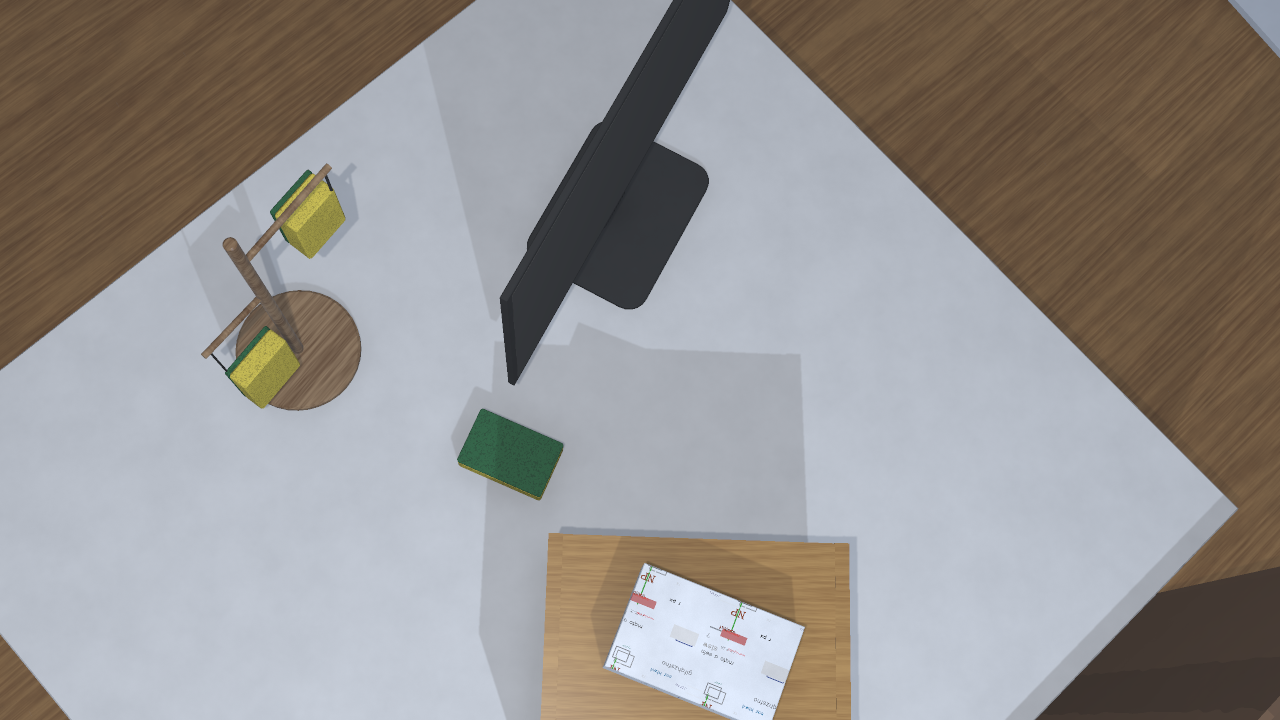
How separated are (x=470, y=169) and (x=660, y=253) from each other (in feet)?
0.887

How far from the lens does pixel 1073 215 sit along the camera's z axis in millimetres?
2652

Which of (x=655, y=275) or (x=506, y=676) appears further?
(x=655, y=275)

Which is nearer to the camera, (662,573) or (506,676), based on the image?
(662,573)

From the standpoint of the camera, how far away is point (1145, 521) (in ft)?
5.857

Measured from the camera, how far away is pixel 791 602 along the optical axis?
1494 mm

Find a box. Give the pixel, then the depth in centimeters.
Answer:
(703, 646), 142.5 centimeters

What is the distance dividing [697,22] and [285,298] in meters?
0.611

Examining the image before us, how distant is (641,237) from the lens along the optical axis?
5.986 feet

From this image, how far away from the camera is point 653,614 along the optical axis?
56.30 inches

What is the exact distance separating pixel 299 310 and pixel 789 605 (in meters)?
0.716

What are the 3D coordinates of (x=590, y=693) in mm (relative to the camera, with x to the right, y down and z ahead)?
(-51, 341, 1457)

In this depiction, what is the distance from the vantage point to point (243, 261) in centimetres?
141.2

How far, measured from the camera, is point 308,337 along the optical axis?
5.772 feet

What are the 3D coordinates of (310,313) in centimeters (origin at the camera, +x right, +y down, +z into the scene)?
(-40.9, -5.8, 176.7)

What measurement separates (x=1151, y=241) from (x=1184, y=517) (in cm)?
99.3

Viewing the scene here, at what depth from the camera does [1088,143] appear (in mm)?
2691

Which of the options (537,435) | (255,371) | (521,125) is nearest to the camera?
(255,371)
